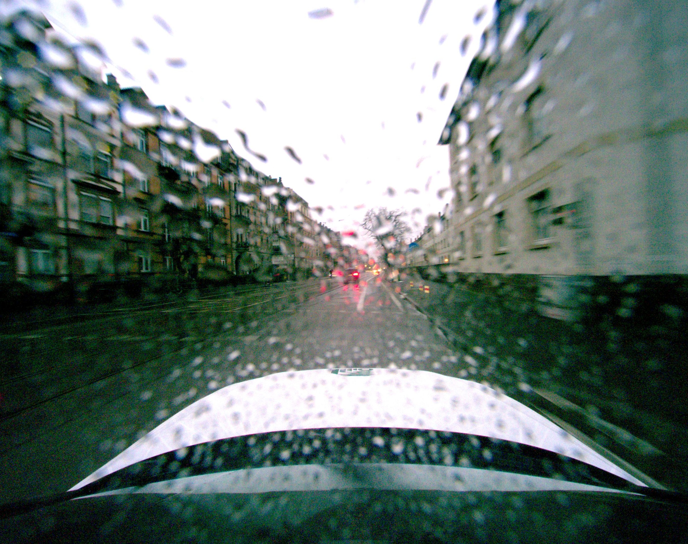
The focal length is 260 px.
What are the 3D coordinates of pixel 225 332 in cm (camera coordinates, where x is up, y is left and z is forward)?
(-161, 324, 677)

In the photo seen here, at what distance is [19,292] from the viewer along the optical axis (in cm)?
1258

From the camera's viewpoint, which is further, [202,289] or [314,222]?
[314,222]

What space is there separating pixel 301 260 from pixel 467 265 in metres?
53.6

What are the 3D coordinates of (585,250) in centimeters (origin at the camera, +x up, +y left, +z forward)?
(45, -547, 595)

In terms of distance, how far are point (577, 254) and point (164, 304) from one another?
2387 centimetres

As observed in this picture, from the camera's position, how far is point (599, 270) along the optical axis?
5.72m

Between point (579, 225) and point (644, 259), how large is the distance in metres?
1.31

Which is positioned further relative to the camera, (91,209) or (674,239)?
(91,209)

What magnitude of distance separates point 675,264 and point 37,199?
29.3m

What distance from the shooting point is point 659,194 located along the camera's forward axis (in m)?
5.17

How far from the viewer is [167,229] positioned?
21713 mm

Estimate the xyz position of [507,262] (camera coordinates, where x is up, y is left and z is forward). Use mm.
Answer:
(299, -6115, 9934)

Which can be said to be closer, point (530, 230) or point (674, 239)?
point (674, 239)

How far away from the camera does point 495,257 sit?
10979mm

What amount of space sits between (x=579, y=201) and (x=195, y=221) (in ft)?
81.4

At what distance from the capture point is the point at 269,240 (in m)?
48.1

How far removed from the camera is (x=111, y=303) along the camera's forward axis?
15.4m

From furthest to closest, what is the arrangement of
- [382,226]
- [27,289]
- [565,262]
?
[382,226]
[27,289]
[565,262]

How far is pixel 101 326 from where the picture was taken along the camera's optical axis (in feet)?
27.7

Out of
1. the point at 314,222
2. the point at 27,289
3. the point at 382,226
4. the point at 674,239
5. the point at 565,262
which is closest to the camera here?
the point at 674,239

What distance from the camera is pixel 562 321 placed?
621 cm

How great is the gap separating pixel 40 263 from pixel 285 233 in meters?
40.0
